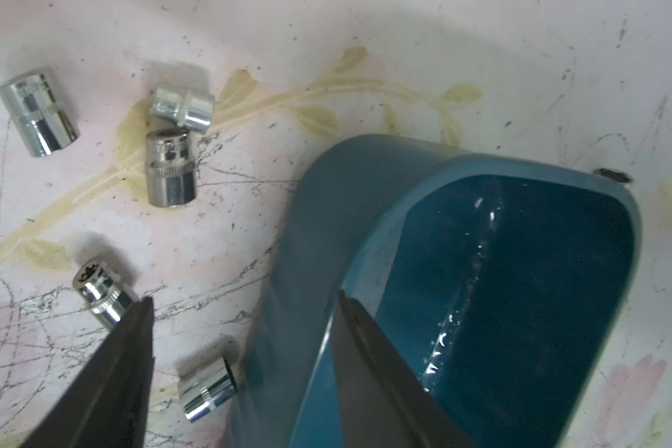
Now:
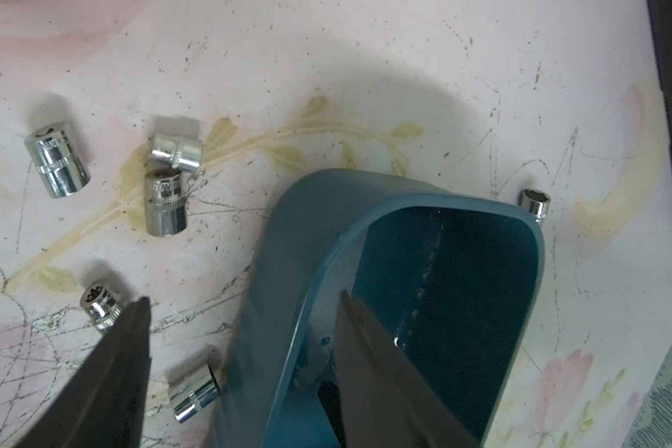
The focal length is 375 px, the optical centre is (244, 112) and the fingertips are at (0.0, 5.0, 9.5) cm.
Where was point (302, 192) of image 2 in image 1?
[335, 159]
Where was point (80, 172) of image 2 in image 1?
[66, 126]
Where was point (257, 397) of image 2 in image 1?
[280, 395]
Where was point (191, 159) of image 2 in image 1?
[200, 116]
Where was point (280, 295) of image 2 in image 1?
[309, 281]
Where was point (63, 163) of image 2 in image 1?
[41, 113]
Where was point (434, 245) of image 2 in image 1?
[489, 230]
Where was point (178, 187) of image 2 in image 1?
[185, 149]
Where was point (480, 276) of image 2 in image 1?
[549, 266]
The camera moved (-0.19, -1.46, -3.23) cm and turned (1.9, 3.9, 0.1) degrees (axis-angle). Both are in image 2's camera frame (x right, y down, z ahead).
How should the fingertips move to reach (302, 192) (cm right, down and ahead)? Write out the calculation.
Match in image 1: (335, 159)
Lens distortion: small, but non-square pixels can throw off triangulation
Estimated depth ≈ 20.0 cm
Right of the camera ≈ 3.1 cm
Down from the camera ≈ 4.0 cm
From the fingertips = (right, down, depth) − fingertips = (3.1, 4.0, 20.0) − (0.0, 5.0, 9.5) = (3.1, -1.0, 10.5) cm
Would the fingertips close on that exact spot? no
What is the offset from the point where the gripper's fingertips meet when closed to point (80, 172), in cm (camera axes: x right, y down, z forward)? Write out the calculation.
Match in image 1: (66, 126)
Lens distortion: small
Without the rotation = (66, 126) rotated by (-1.9, -3.9, -0.1) degrees = (33, 140)
Parallax in x = 33 − 80 = -47 px
Pixels from centre = 33 − 244 = -211 px
Depth = (focal length × move right − pixels from centre × move ahead) ÷ parallax = (375 × (-0.19) − (-211) × (-3.23)) ÷ (-47) = (-71.25 − 681.53) ÷ (-47) = -752.78 ÷ (-47) = 16.0 cm
Right of the camera ≈ -7.0 cm
Down from the camera ≈ 2.4 cm
From the fingertips = (right, down, depth) − fingertips = (-7.0, 2.4, 16.0) − (0.0, 5.0, 9.5) = (-7.0, -2.6, 6.5) cm
Would the fingertips close on that exact spot? no
